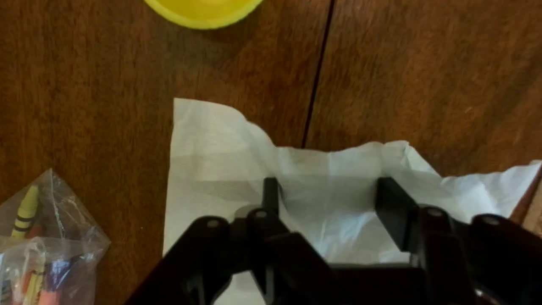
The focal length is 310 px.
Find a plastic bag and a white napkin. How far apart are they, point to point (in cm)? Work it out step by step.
Plastic bag: pixel (55, 242), depth ≈ 15.9 cm
White napkin: pixel (226, 156), depth ≈ 17.1 cm
Offset in the image plane ≈ 9.6 cm
Depth offset = 17.1 − 15.9 = 1.2 cm
Straight-line distance = √(offset in the image plane² + depth offset²) = √(9.6² + 1.2²) = 9.7 cm
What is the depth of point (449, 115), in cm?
17.0
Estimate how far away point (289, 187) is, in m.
0.171
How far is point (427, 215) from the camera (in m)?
0.121
